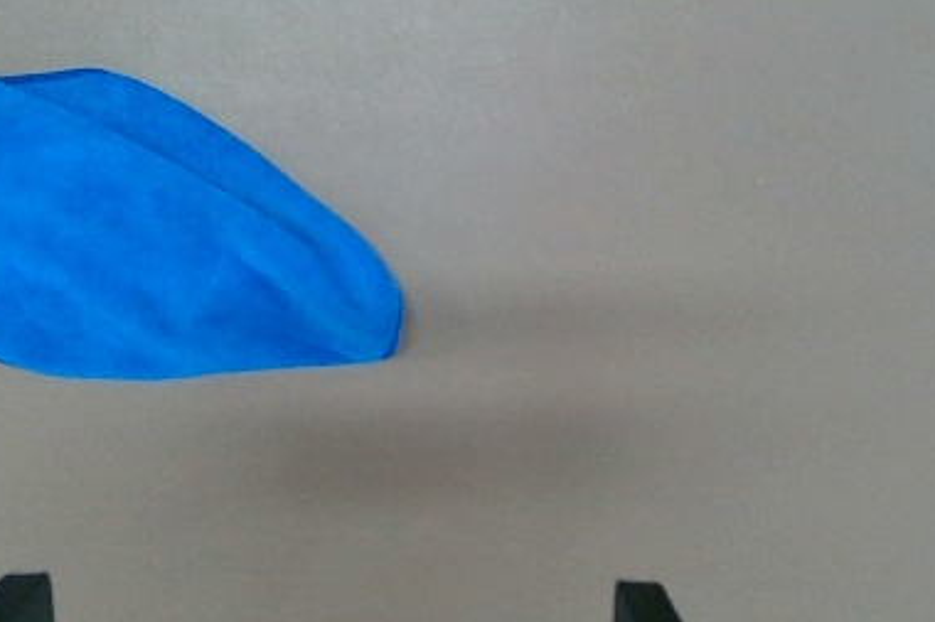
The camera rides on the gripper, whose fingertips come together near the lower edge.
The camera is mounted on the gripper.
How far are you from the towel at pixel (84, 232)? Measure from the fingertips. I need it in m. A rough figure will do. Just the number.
0.43

